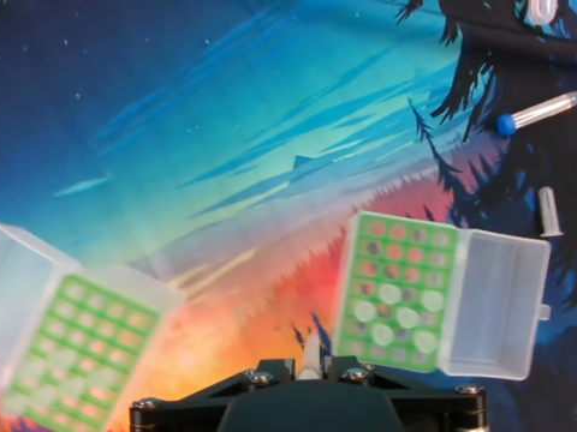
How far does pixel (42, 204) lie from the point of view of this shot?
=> Roughly 59 cm.
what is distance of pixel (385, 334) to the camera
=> About 44 cm from the camera.
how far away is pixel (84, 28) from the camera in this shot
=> Estimated at 59 cm.
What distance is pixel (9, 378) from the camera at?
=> Pixel (9, 378) sits about 45 cm away.
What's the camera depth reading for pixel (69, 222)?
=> The camera is 59 cm from pixel (69, 222).
